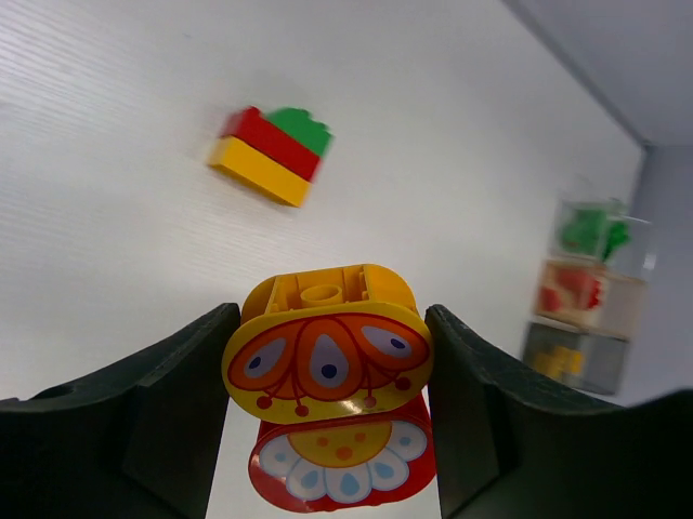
Is the point at (389, 125) nearer the camera than the containers @ (538, 348), or is it the reverse?
Answer:
The point at (389, 125)
In this picture, how far from the camera is the round red-and-yellow lego @ (328, 389)?
Answer:
12.2 cm
How far does the camera sit from the point at (326, 70)?
Answer:
32.6 cm
Depth of the point at (688, 282) minus depth of the point at (526, 251)?
Answer:
10.6 cm
How far is the point at (347, 314) from where the picture was taken?
Answer:
11.4 cm
